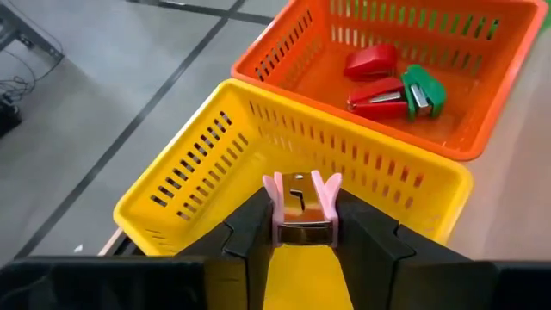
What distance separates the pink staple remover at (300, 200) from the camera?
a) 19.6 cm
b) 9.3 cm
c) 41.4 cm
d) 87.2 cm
b
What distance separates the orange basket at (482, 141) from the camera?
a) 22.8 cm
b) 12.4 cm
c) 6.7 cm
b
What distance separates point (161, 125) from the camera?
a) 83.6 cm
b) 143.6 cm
b
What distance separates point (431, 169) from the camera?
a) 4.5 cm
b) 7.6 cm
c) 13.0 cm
c
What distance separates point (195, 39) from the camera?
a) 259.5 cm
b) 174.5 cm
b
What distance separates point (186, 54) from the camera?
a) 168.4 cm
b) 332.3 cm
a
